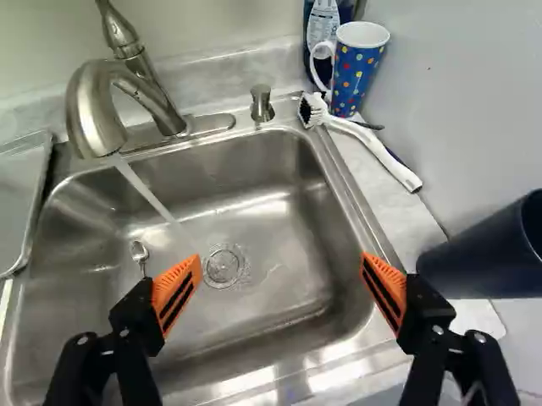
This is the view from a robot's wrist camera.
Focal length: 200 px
<question>Which lies at a shorter distance from the camera: the sink at 254,199 or the white brush at 367,139?</question>
<answer>The white brush.</answer>
<question>Does point 472,332 appear closer to the camera than the white handle at 379,156 in this picture?</question>
<answer>Yes.</answer>
<question>What is the depth value of the dark tumbler at 491,249 in centimetres?</question>
<answer>17.8 centimeters.</answer>
<question>How far does the camera sit from the faucet at 108,106 in centimetres?</question>
<answer>19.9 centimeters.</answer>
<question>What's the distance from my viewpoint to the spoon at 140,254 in centimetres?</question>
<answer>52.4 centimeters.</answer>
<question>Along the optical axis, what's the offset from point 417,74 to point 99,172 in centimetres?</question>
<answer>11.0 centimeters.</answer>
